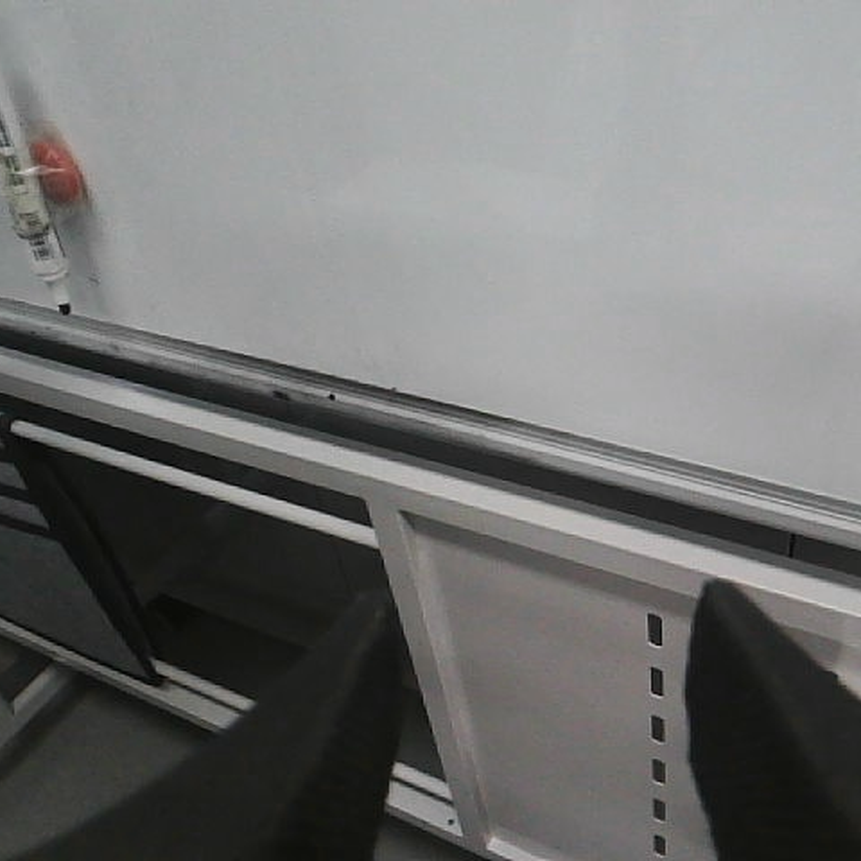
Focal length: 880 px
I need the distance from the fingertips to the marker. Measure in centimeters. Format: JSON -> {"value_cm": 37.7}
